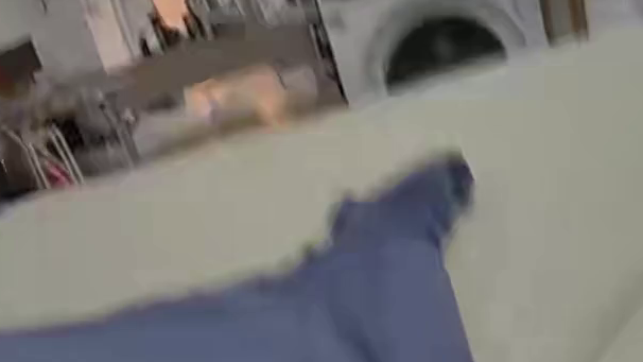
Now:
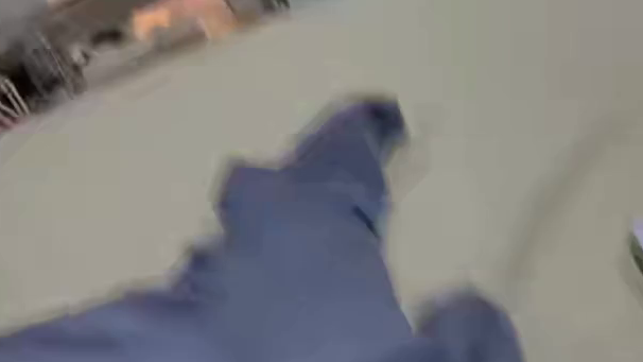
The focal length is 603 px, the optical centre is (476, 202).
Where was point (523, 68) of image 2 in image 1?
[580, 193]
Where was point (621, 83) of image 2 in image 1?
out of view
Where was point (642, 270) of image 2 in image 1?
out of view
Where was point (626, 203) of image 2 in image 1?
out of view
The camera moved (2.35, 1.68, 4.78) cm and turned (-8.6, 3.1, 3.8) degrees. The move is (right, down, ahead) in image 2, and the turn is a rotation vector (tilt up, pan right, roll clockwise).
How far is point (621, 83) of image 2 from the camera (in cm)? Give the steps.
Same point in image 1: out of view, so can't triangulate
Estimated depth ≈ 44.3 cm
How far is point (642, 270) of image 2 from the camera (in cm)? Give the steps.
Same point in image 1: out of view, so can't triangulate
Estimated depth ≈ 28.6 cm
